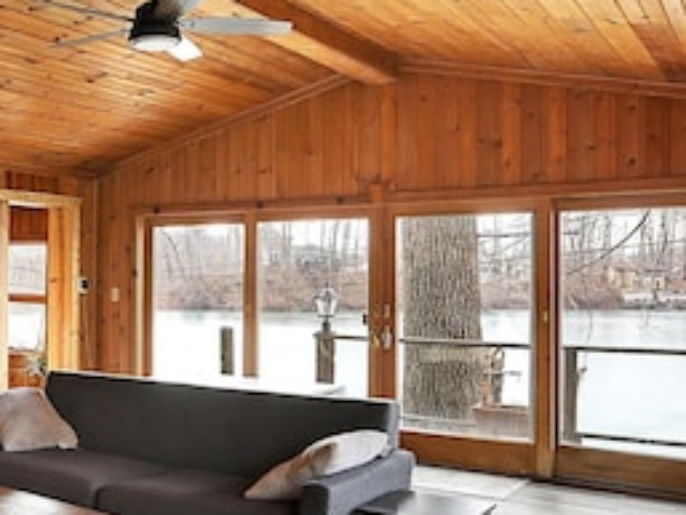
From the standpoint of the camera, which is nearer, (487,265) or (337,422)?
(337,422)

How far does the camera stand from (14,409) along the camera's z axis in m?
4.81

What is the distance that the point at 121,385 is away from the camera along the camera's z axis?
200 inches

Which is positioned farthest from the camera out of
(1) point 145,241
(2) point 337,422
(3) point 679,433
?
(1) point 145,241

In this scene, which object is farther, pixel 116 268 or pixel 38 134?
pixel 116 268

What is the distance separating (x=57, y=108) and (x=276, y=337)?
279 cm

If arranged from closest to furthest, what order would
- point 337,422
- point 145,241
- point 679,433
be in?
point 337,422, point 679,433, point 145,241

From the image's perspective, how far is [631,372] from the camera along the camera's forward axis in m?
6.81

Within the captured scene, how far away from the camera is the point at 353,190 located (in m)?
7.54

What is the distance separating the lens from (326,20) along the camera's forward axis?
583 cm

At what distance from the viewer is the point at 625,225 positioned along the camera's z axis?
6.88 metres

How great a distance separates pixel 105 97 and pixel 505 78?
9.53 feet

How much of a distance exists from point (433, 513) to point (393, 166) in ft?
13.1

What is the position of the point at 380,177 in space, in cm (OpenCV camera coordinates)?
(26, -63, 744)

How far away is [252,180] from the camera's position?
792cm

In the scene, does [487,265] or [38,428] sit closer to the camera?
[38,428]

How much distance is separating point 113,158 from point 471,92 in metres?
3.21

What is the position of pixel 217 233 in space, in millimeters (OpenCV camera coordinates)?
(-1138, -218, 8207)

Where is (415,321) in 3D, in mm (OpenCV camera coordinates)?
(518, 497, 7441)

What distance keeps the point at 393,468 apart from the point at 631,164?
336 centimetres

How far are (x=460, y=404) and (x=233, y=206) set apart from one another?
2485 mm

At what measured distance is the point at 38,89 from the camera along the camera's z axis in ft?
19.8

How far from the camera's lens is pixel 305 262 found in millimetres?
7874
